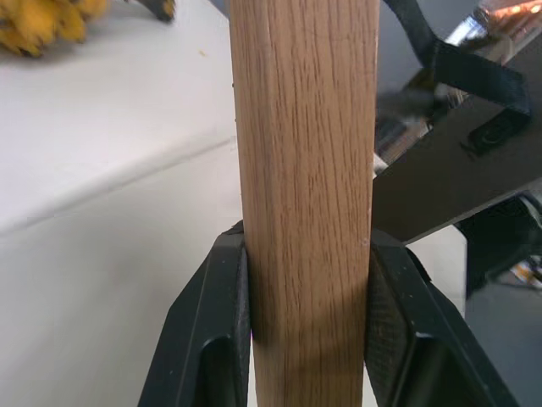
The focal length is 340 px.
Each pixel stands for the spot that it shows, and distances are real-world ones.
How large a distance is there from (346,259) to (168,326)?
0.128 ft

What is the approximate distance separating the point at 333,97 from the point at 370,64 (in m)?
0.01

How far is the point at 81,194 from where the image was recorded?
0.827ft

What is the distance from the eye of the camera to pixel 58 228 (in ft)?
0.74

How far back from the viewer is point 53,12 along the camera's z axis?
28.1 cm

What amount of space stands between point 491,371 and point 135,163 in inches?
11.79

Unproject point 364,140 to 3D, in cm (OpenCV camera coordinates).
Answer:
(2.1, -1.4, 7.4)

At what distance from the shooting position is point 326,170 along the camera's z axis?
0.07m

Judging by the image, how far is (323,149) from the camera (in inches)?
2.81

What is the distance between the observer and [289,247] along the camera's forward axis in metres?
0.07

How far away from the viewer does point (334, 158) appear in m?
0.07

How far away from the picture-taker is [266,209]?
0.238ft

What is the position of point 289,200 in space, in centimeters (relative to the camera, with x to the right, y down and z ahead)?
(0.4, -0.1, 7.1)

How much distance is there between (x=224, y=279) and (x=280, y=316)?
0.01m

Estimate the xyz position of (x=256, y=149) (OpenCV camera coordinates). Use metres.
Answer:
(-0.003, -0.012, 0.075)

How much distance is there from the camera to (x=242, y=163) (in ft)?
0.27

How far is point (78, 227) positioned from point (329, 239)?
21.8 cm

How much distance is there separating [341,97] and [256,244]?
0.123ft
